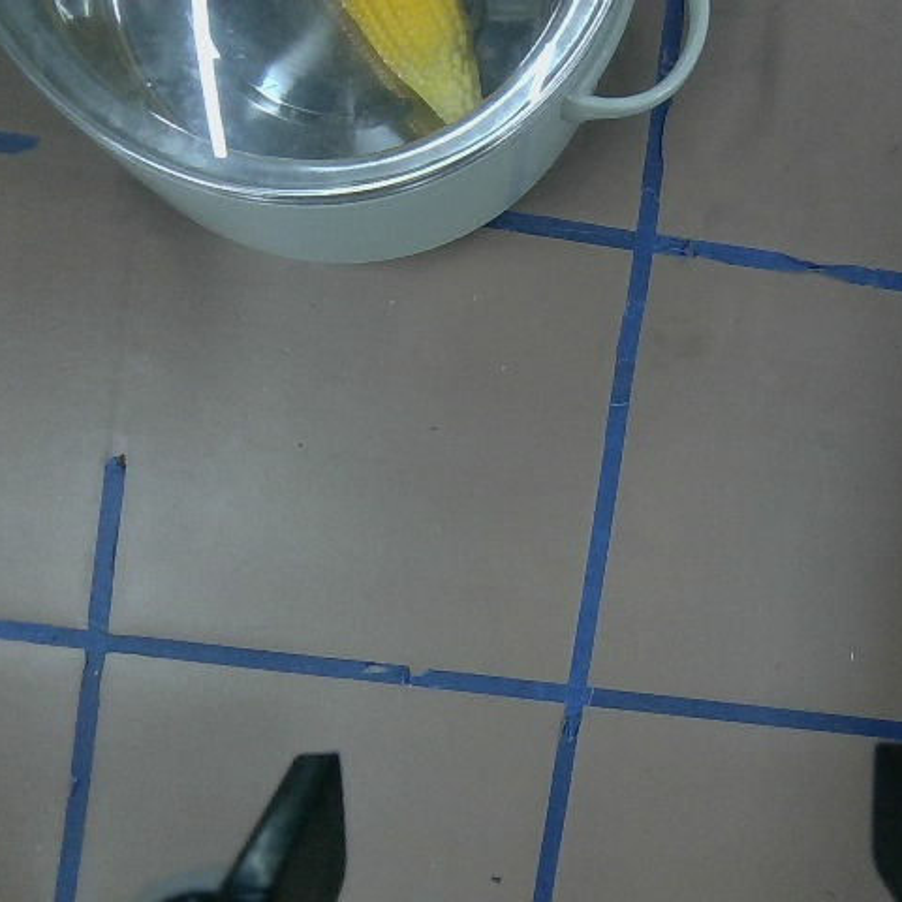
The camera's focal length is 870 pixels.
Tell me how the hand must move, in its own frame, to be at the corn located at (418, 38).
6 cm to the left, 21 cm up, 21 cm forward
